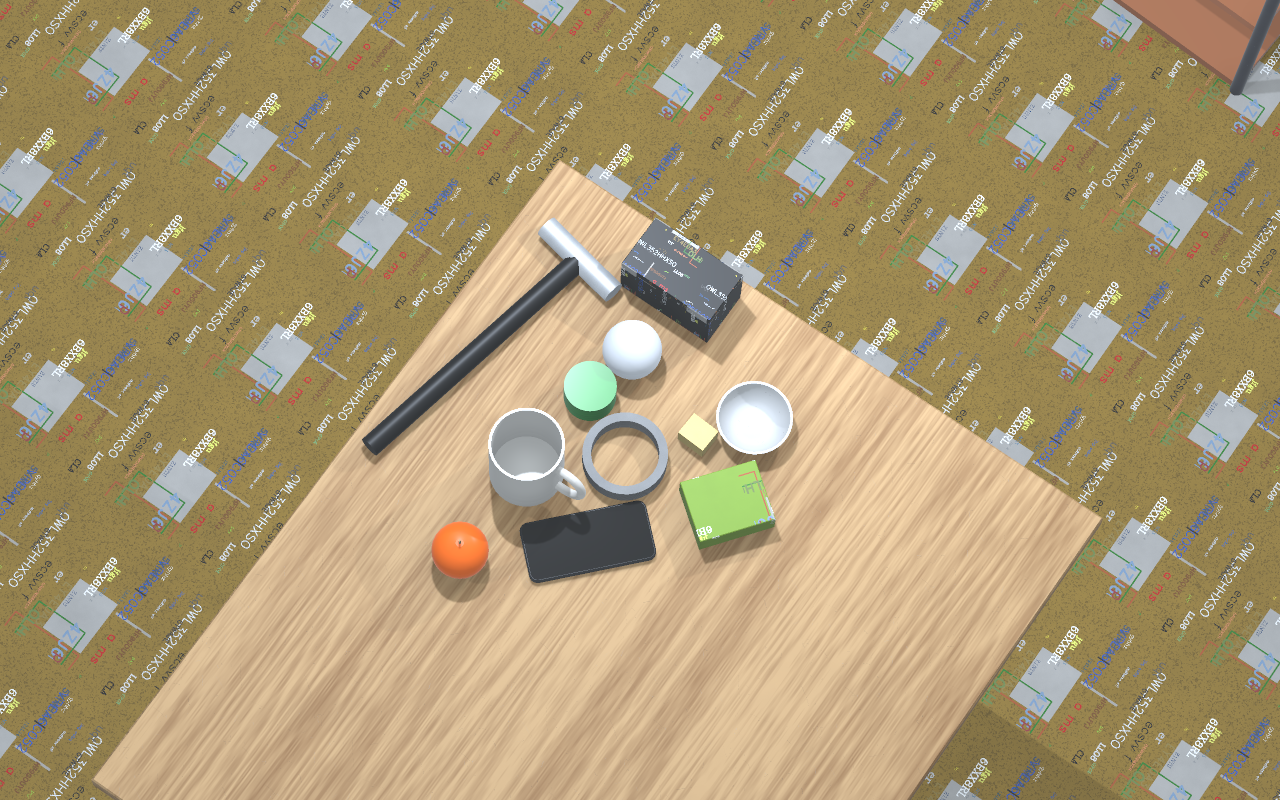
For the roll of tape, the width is 0.1m.
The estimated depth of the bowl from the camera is 4.8m.
